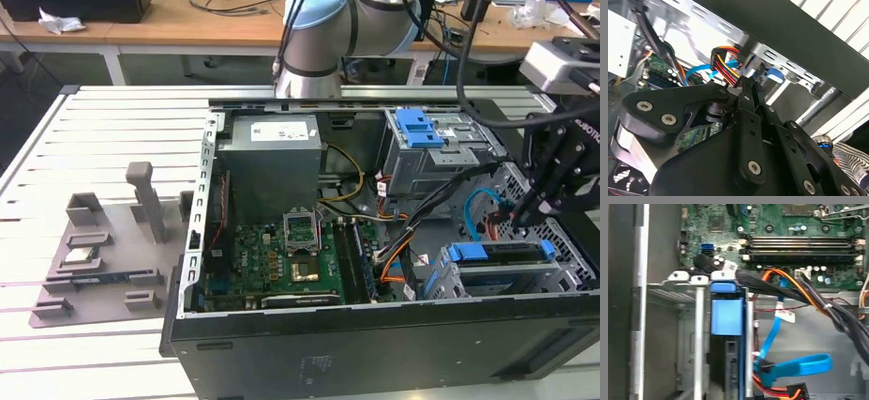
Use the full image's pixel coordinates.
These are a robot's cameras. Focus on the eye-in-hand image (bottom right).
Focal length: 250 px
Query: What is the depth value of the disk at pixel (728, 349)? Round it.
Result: Roughly 19 centimeters from the viewpoint.
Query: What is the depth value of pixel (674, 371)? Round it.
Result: Roughly 31 centimeters from the viewpoint.
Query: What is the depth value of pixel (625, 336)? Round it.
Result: Roughly 17 centimeters from the viewpoint.
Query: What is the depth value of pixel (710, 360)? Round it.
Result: Roughly 19 centimeters from the viewpoint.
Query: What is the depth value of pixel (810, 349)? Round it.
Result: Roughly 33 centimeters from the viewpoint.
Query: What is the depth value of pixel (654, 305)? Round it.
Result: Roughly 26 centimeters from the viewpoint.
